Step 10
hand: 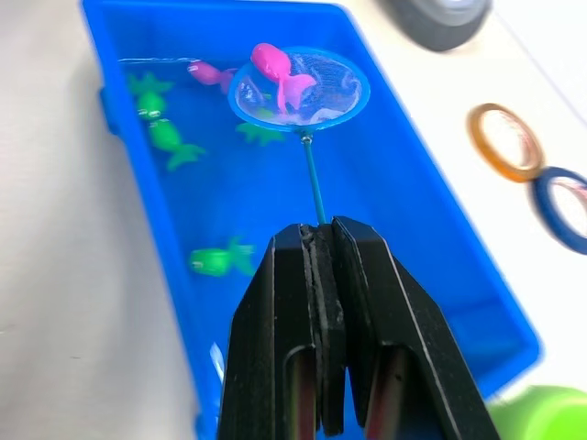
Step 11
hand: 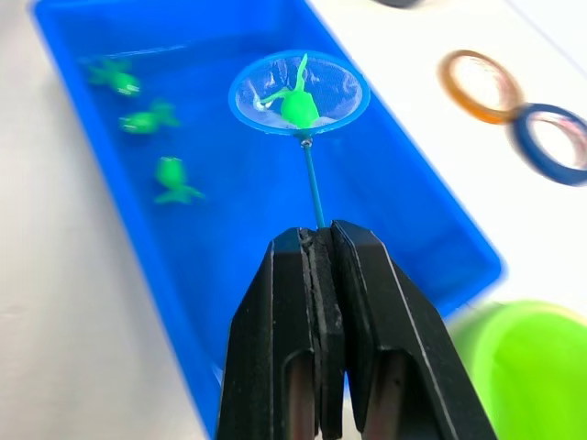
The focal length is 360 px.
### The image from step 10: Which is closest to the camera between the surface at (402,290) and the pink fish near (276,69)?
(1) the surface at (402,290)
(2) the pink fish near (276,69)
1

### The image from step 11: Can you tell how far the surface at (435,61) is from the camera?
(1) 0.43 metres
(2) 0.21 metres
1

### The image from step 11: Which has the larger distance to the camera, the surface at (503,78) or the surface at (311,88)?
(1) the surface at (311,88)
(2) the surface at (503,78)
2

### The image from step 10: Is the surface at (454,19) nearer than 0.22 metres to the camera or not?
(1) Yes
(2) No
2

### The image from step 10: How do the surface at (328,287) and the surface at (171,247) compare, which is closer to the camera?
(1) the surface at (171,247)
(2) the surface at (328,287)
2

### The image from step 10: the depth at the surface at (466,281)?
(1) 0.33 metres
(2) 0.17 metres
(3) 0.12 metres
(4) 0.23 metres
4

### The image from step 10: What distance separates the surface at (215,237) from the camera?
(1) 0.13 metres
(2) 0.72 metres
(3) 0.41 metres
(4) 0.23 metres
4

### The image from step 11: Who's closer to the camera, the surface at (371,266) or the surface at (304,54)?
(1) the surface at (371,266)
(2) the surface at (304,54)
1

